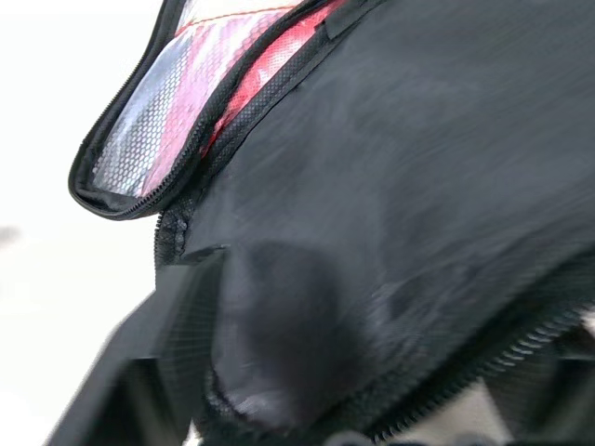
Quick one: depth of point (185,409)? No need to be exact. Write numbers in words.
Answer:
seven centimetres
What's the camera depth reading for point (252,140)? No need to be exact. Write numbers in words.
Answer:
fourteen centimetres
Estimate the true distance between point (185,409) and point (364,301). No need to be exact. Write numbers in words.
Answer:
five centimetres
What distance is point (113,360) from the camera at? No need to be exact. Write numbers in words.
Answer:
six centimetres
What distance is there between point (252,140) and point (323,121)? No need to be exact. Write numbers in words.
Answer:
three centimetres
